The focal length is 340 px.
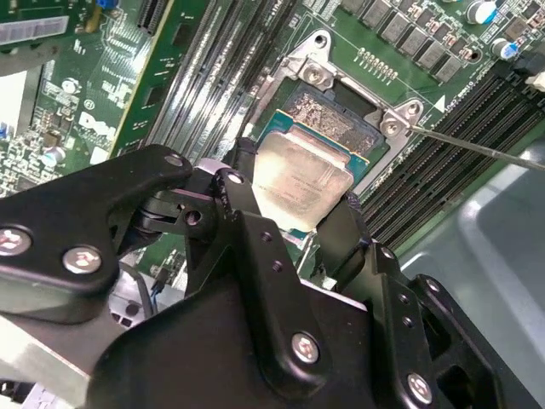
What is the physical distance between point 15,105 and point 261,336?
0.18m

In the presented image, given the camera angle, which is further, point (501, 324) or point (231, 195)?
point (501, 324)

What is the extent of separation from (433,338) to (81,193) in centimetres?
10.3

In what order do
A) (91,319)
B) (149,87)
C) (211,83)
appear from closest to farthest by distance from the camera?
(91,319), (149,87), (211,83)

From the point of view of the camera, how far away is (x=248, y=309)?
0.07m

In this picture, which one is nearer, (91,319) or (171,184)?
(91,319)

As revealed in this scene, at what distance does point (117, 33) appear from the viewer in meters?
0.15

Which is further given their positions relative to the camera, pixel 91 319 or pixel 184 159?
pixel 184 159

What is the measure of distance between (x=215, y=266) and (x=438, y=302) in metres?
0.07

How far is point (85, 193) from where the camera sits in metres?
0.07

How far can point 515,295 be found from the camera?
0.477 feet

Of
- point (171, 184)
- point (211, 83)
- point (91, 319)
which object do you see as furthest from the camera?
point (211, 83)

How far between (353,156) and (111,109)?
125mm

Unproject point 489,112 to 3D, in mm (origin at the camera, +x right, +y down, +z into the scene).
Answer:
(105, -44, 160)

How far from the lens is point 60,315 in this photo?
5.7 centimetres

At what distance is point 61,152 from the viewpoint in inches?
7.45

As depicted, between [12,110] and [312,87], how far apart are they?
0.15 meters

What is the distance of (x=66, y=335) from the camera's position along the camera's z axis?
0.185ft

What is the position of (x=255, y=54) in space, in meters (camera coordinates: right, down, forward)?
(-0.007, -0.068, 0.154)

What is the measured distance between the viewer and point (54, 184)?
0.07 m

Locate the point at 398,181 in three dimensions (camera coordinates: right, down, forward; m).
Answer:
(0.069, -0.011, 0.184)

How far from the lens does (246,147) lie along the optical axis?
0.445ft

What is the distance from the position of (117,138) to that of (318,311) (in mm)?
114
